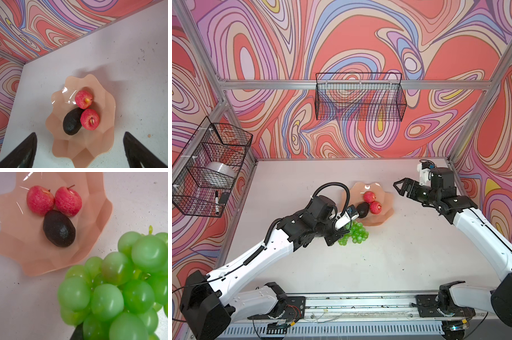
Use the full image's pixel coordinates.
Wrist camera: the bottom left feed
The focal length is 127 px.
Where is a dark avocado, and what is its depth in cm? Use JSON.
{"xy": [59, 231], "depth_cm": 24.2}
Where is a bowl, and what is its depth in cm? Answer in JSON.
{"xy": [13, 245], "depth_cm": 26.1}
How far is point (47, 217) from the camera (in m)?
0.255
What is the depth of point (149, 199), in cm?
30.6
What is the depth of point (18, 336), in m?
0.261
